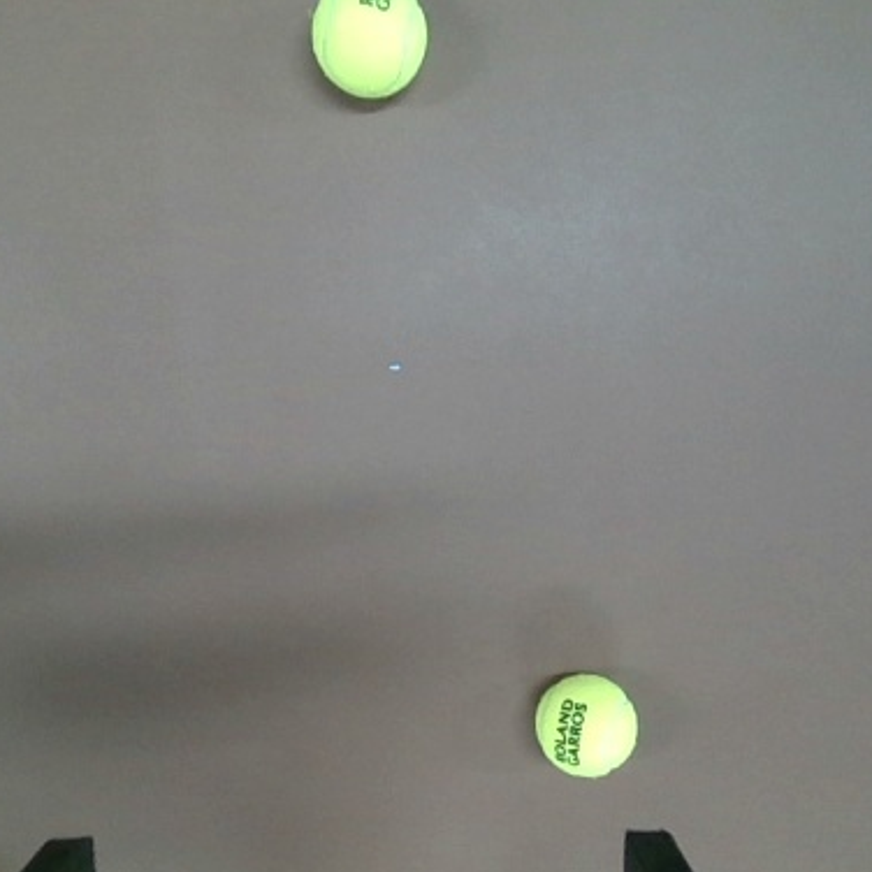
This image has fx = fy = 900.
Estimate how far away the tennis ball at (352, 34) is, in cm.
52.9
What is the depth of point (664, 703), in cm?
65.3
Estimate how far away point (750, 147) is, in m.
0.58
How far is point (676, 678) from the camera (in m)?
0.65
